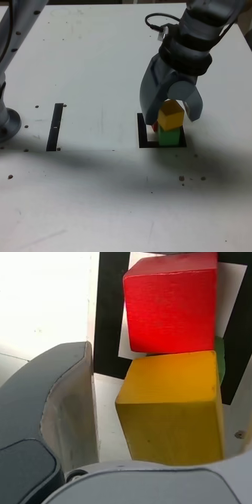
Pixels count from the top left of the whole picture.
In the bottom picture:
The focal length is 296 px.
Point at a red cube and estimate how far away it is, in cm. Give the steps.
Position in the image: (171, 303)
Endpoints: (124, 302), (216, 302)
Span in the image = 216 - 124 = 92 px
Physical span ≈ 4.0 cm
Distance = focal length * physical span / span in the image = 296 * 4.0 / 92 = 12.9 cm
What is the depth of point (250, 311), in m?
0.160
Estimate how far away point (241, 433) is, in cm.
20.4
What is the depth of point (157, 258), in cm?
15.6
